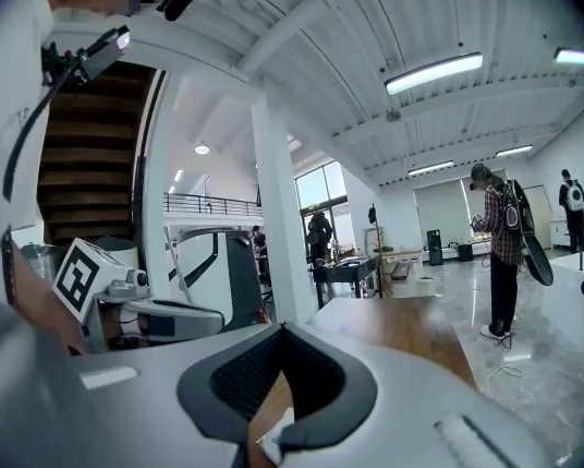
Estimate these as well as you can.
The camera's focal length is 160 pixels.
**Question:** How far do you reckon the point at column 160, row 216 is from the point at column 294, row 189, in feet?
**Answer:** Roughly 3.4 feet

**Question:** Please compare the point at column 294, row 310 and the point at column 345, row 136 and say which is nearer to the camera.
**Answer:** The point at column 294, row 310

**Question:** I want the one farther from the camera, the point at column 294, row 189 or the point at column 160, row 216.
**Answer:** The point at column 294, row 189

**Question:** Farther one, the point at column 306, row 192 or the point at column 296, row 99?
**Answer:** The point at column 306, row 192

